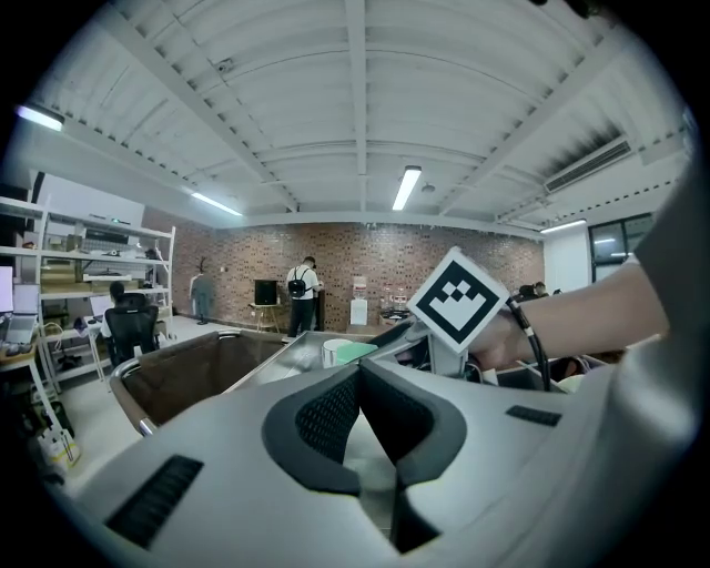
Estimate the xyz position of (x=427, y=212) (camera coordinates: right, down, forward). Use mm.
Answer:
(1537, -1464, 3320)

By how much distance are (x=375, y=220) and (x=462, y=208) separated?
190.4 cm

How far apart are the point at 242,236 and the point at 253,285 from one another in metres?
1.24

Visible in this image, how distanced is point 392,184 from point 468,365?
3.07 meters

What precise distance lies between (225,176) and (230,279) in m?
2.35

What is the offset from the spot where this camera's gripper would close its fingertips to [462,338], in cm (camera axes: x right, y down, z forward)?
(7.5, -0.7, 0.5)

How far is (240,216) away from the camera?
3.48 m

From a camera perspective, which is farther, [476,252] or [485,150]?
[476,252]

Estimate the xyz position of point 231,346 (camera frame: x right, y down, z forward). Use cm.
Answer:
(-43.4, 23.2, 47.8)

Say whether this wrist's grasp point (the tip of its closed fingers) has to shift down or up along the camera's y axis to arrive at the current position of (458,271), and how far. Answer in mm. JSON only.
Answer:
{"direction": "up", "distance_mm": 60}

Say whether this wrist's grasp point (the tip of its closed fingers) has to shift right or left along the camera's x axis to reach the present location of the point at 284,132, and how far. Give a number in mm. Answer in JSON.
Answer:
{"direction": "left", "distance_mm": 836}

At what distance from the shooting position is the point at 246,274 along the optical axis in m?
3.47

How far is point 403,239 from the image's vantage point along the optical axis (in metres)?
3.38

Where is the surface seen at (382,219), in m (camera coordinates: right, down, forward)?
(0.535, -1.276, 3.360)

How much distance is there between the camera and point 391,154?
189.6 centimetres

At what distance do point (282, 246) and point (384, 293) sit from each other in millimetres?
2410

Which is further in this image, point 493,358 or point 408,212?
point 408,212

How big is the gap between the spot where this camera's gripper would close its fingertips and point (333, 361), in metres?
0.26

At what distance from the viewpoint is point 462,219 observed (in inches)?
129.06

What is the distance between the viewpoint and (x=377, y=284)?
3357 mm

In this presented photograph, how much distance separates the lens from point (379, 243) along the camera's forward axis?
338.7cm

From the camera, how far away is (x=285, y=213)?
3443mm

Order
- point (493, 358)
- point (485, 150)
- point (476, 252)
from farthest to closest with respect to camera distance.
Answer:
1. point (476, 252)
2. point (485, 150)
3. point (493, 358)

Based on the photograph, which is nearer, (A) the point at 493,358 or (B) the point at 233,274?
(A) the point at 493,358

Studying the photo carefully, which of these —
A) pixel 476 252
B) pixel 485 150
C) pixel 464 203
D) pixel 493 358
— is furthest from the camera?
pixel 476 252

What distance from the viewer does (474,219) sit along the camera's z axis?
3278 mm

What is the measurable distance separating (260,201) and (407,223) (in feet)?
10.55
